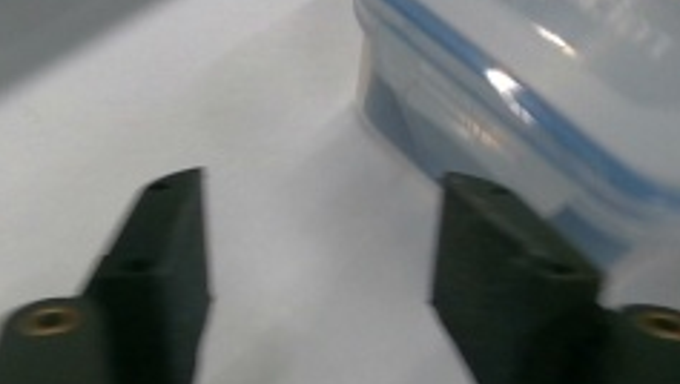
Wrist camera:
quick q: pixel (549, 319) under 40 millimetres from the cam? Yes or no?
No.
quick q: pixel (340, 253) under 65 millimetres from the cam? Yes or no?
No.
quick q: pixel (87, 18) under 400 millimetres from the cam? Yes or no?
Yes.
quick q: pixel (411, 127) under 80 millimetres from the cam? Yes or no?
No.
